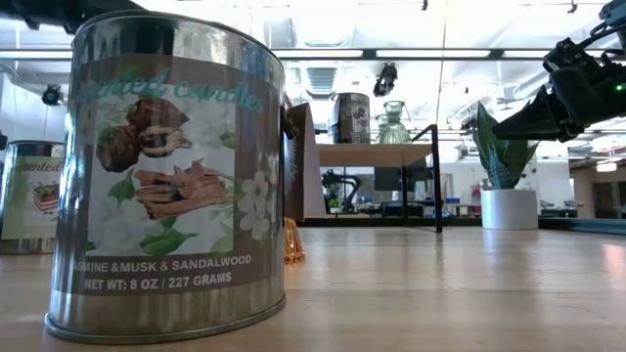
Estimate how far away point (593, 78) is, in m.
0.389
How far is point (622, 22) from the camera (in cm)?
37.0
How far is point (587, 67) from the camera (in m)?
0.389
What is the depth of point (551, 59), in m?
0.411
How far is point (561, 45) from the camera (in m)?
0.391
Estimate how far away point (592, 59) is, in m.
0.385
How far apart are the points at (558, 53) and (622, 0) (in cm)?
7.5
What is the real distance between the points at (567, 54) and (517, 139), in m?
0.126
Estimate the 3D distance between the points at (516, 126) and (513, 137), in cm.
6.4
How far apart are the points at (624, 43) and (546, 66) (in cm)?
8.3
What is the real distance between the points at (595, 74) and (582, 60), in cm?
2.3
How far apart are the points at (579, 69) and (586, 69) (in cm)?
6.7
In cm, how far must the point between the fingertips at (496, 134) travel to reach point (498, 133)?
3.1
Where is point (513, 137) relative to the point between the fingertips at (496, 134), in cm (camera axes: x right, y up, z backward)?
3.1, -0.3, -1.0
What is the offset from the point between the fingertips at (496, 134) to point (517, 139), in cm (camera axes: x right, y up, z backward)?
3.6, -0.6, -0.7
